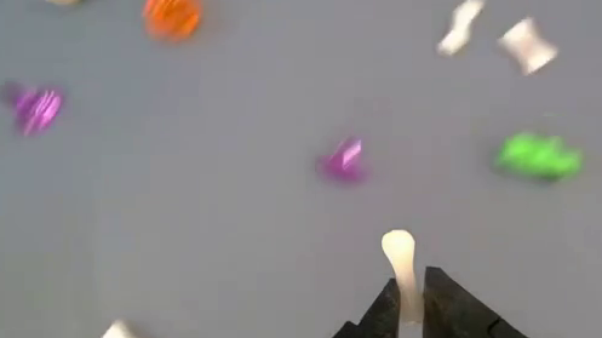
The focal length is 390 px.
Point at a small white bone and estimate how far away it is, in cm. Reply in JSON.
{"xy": [529, 49], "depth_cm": 19.8}
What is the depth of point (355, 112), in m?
0.191
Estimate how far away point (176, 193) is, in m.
0.183
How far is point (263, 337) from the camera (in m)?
0.178
